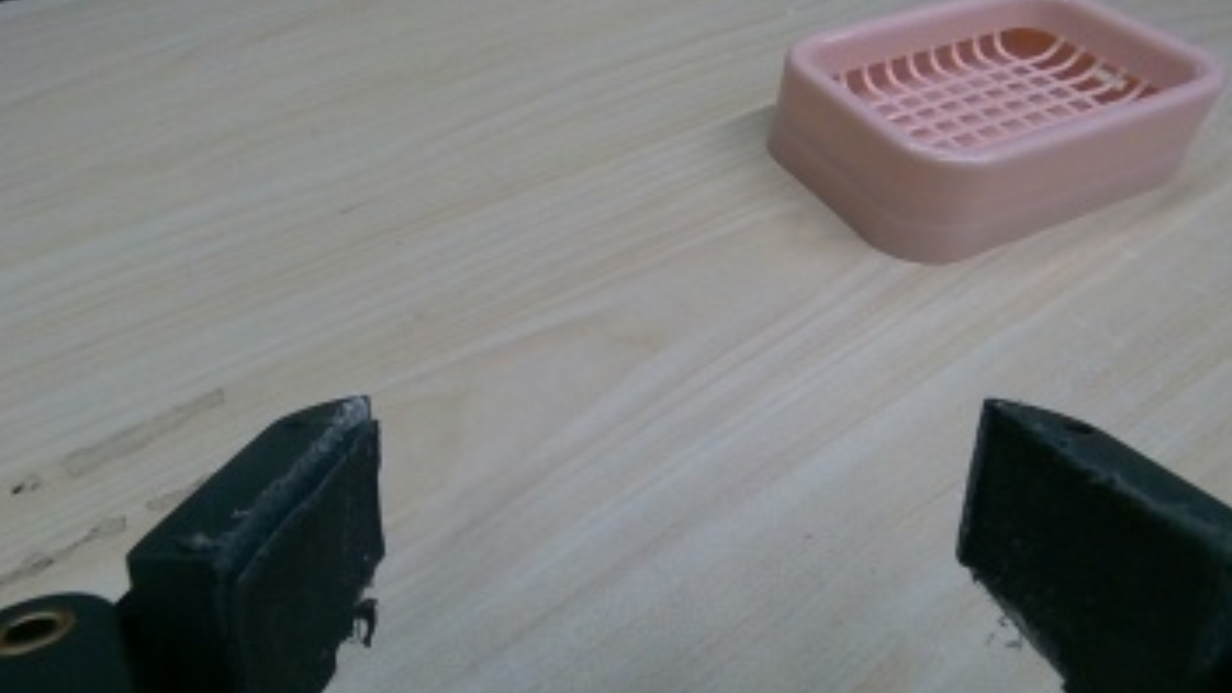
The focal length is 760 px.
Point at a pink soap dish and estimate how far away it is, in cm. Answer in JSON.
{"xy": [985, 113], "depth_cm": 25.6}
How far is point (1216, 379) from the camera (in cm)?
19.5
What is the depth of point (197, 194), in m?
0.253
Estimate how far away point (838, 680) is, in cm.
14.8
